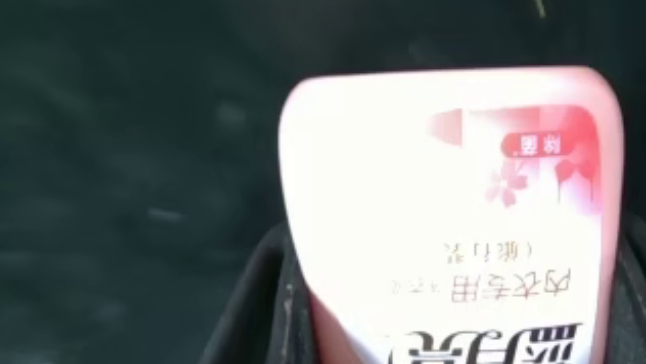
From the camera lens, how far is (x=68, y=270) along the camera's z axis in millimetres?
125

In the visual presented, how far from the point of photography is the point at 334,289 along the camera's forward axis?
0.10 m

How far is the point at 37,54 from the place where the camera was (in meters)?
0.12

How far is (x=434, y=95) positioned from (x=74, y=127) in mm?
66

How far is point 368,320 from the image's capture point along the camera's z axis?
0.314ft

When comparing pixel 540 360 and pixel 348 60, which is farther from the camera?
pixel 348 60

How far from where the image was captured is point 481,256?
0.09 m

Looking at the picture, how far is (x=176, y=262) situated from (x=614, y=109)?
0.08 metres

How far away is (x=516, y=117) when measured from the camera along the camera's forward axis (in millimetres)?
89

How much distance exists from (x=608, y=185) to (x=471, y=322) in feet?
0.09

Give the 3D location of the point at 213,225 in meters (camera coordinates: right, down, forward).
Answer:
(-0.019, 0.008, 0.123)

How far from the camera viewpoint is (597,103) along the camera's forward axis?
0.09 m

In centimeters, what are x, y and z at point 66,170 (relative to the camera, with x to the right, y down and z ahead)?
(-4.5, -0.2, 12.3)

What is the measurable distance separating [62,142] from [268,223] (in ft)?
0.13

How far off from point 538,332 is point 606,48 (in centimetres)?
5.4

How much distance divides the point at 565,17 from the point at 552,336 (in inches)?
2.21

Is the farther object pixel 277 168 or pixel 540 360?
pixel 277 168

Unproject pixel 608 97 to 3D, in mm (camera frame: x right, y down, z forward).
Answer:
(40, -12, 91)

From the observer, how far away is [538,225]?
0.296ft

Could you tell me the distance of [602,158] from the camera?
0.295 feet
